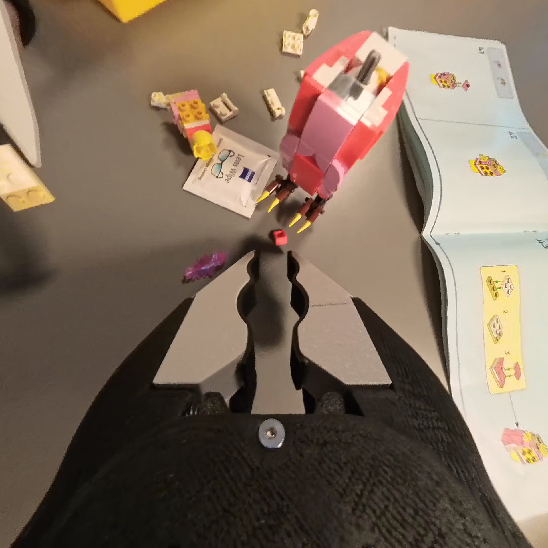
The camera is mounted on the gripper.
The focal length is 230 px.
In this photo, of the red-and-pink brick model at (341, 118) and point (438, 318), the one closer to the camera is the red-and-pink brick model at (341, 118).
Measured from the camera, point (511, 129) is 0.200 m away.
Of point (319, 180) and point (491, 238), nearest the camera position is point (319, 180).
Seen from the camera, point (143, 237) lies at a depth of 0.149 m.
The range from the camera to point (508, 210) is 0.179 m.
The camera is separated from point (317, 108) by 0.082 m.
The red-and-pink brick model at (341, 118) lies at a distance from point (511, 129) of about 0.230 m.
